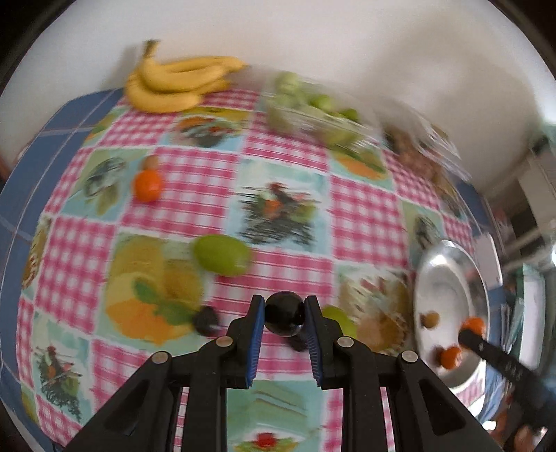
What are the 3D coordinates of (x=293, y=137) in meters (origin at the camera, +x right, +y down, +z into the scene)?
(0.018, -0.162, 0.294)

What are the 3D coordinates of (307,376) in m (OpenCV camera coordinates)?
(0.024, 0.127, 0.177)

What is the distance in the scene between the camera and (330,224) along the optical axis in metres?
0.249

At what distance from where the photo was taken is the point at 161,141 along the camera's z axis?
0.784 ft

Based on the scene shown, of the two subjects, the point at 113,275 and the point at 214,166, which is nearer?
the point at 113,275

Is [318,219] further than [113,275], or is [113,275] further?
[318,219]

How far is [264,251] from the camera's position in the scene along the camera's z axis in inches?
8.55

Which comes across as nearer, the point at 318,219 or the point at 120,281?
the point at 120,281

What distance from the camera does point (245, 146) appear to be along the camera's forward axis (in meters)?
0.265

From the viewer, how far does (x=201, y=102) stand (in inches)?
11.62

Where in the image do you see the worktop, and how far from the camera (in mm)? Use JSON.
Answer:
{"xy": [195, 195], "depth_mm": 222}

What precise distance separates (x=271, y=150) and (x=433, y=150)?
0.919 ft

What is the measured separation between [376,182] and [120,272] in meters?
0.359

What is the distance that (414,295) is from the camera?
0.203 metres

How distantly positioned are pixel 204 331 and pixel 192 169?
185mm

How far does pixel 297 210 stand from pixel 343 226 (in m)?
0.060

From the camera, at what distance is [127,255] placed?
0.586 ft

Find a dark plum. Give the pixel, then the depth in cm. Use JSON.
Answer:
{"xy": [283, 313], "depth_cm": 10.9}

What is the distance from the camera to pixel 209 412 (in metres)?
0.041
